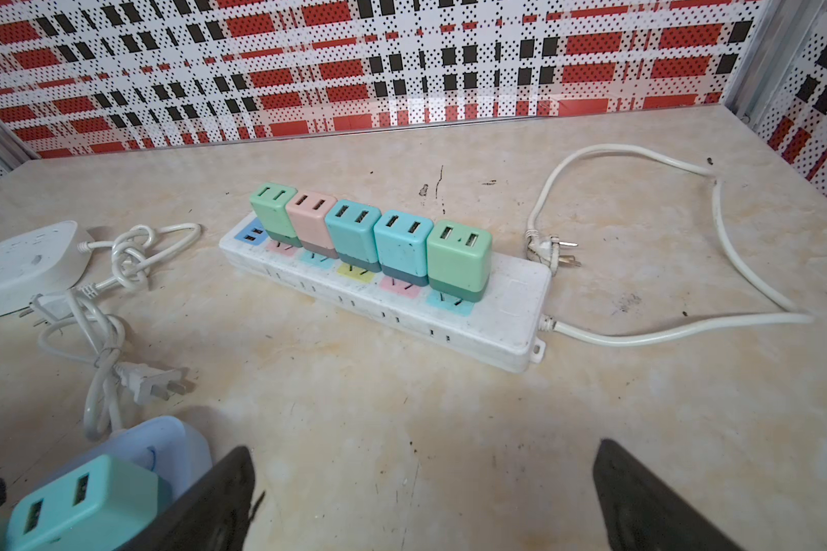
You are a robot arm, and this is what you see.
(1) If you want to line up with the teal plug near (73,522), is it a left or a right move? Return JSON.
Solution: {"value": "left"}
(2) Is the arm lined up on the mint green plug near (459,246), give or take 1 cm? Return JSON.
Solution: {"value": false}
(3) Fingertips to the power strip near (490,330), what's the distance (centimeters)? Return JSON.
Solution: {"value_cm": 14.7}
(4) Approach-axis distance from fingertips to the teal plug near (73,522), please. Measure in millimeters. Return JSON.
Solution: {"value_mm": 21}
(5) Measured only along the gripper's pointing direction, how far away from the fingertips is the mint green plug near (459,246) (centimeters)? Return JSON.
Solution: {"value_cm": 14.4}
